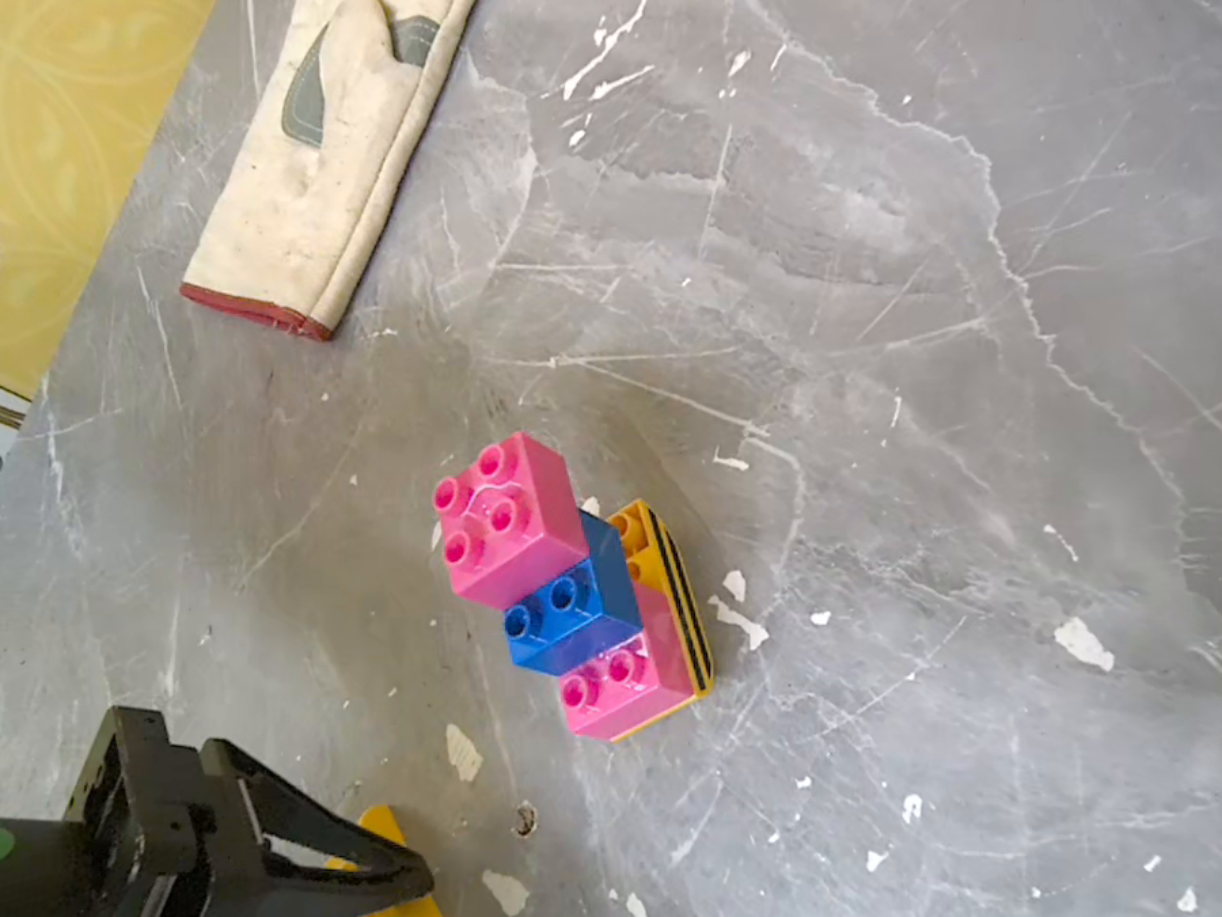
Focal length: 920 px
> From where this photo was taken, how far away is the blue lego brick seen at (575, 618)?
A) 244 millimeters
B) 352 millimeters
A
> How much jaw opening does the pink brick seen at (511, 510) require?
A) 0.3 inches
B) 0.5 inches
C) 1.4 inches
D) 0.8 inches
C
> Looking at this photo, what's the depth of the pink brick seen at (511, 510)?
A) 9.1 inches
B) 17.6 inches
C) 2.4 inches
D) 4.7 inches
A
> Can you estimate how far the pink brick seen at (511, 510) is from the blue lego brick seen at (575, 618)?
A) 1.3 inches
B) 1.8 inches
A
